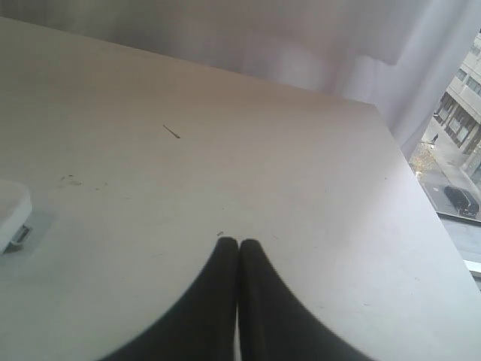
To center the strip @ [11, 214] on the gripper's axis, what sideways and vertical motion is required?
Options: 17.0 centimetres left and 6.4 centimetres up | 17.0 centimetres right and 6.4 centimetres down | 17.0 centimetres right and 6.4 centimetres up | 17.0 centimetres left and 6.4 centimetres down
17.0 centimetres left and 6.4 centimetres down
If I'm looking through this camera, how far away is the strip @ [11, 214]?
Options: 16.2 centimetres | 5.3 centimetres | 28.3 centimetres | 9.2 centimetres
28.3 centimetres
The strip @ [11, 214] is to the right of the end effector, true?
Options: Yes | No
No
